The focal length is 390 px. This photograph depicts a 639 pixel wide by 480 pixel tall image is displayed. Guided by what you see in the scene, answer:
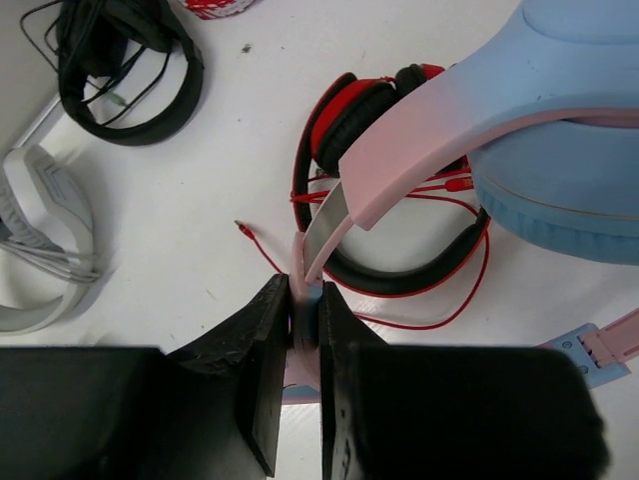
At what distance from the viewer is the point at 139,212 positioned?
44.0 centimetres

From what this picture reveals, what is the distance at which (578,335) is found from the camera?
0.197 m

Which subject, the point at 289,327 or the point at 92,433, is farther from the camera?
the point at 289,327

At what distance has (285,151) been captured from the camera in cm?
39.3

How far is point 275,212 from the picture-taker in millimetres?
390

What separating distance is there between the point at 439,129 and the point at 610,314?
11.74 inches

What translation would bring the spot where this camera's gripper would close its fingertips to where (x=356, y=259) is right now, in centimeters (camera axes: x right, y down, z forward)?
(4.0, -0.2, 21.2)

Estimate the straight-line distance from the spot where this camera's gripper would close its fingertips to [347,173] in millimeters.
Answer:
57

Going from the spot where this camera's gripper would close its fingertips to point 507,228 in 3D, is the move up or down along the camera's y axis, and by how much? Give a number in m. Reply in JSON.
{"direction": "up", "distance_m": 0.021}

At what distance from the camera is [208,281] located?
0.405 m

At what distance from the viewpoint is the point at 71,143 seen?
0.481 meters

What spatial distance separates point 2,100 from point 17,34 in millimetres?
89

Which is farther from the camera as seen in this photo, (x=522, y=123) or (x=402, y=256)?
(x=402, y=256)

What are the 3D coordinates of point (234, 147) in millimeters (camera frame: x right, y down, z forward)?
(-90, -101, 411)

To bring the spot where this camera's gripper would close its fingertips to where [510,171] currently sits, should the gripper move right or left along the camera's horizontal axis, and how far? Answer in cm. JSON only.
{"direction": "right", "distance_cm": 5.2}

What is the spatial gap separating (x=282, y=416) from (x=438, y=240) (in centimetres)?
21.8

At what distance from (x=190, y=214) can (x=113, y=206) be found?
4.19 inches

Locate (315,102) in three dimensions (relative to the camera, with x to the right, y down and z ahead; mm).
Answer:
(-5, -140, 389)

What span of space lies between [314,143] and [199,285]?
198mm

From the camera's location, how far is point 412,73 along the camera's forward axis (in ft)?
0.926

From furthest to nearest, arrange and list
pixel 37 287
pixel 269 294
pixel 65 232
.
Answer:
pixel 37 287 > pixel 65 232 > pixel 269 294

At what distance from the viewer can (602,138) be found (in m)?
0.078

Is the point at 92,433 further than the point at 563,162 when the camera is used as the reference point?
No

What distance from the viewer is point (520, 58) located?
0.275 ft

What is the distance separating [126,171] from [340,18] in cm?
29.0

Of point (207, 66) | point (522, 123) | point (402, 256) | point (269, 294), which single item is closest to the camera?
point (522, 123)

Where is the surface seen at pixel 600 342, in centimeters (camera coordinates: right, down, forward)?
(13.7, 4.8, 18.9)
